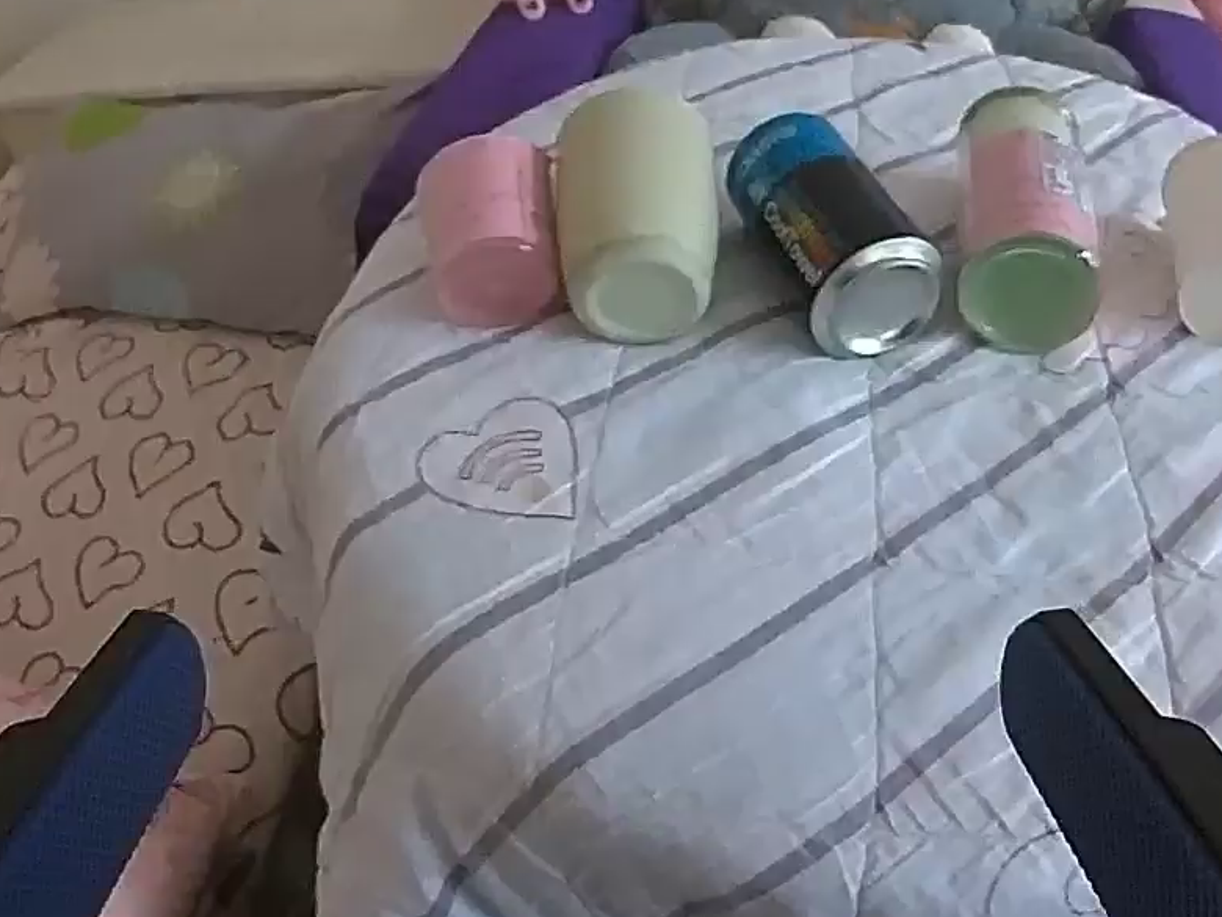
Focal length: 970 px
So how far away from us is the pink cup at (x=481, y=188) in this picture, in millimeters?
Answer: ~428 mm
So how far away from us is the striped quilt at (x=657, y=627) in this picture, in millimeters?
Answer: ~317 mm
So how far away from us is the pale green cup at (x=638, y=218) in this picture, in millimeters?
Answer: ~400 mm
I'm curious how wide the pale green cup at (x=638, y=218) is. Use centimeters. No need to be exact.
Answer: ~7 cm
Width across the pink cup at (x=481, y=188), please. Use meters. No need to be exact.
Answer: ~0.06 m
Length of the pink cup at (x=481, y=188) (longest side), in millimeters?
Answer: ~88 mm
